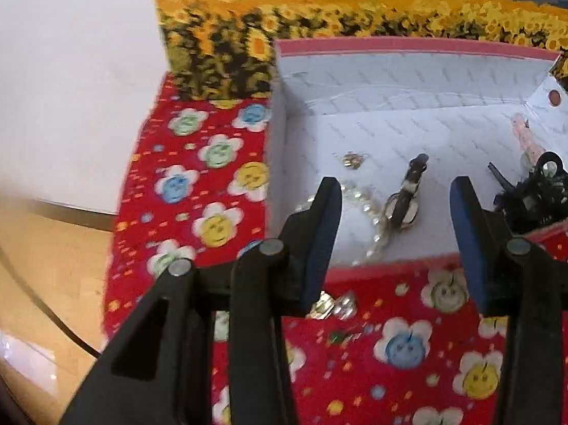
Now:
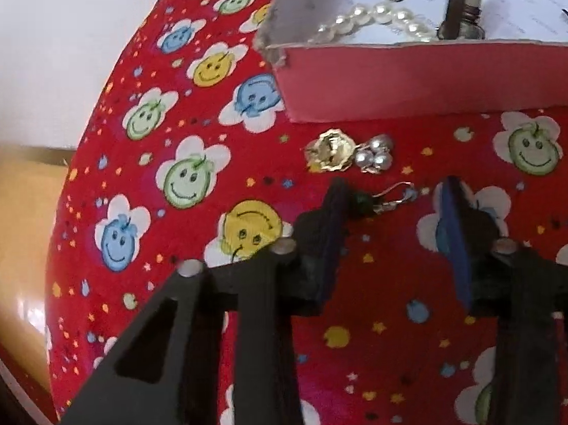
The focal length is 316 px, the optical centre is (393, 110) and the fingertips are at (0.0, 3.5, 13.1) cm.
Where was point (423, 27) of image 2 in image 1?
[374, 203]
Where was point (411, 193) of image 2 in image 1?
[369, 328]
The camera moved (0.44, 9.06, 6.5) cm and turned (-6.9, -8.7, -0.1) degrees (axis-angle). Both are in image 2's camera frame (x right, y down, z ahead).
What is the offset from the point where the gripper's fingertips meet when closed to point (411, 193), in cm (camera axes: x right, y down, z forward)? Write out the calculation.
Same point in image 1: (369, 328)
Lens distortion: too large to triangulate
Depth by eye: about 12.5 cm
Right of the camera = (x - centre x) * depth / focal length = (411 - 393) * 12.5 / 316 = 0.7 cm
Down from the camera = (y - centre y) * depth / focal length = (193 - 110) * 12.5 / 316 = 3.3 cm
Offset = (right, down, depth) - fingertips = (0.7, 3.3, 12.5) - (0.0, 3.5, 13.1) = (0.7, -0.2, -0.6) cm
Between the fingers? yes
